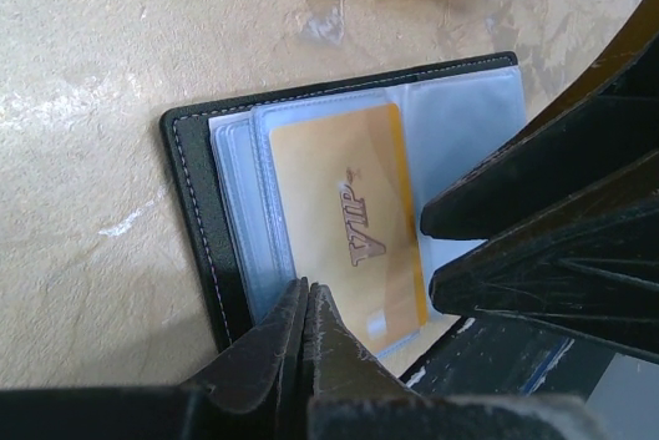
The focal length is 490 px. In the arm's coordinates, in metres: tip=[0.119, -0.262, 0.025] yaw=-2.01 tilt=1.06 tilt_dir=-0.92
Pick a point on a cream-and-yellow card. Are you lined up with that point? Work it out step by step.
Cream-and-yellow card: pixel (339, 163)
Where the gripper would land if it went straight down: (280, 290)
Error right in the image ≈ 0.013 m
Error up in the image ≈ 0.041 m
Image right, in the arm's axes = (cos(yaw), sin(yaw)) = (cos(-2.01), sin(-2.01)) = (-0.425, -0.905)
Image up, in the arm's axes = (-sin(yaw), cos(yaw)) = (0.905, -0.425)
Move = error right · image right + error up · image up = 0.013 · (-0.425, -0.905) + 0.041 · (0.905, -0.425) = (0.032, -0.029) m
Goal = tip + move = (0.119, -0.262) + (0.032, -0.029) = (0.151, -0.291) m
Length of the move = √(0.032² + (-0.029)²) = 0.043 m
Lined up (within 0.02 m)? 0.043 ≥ 0.02, so no
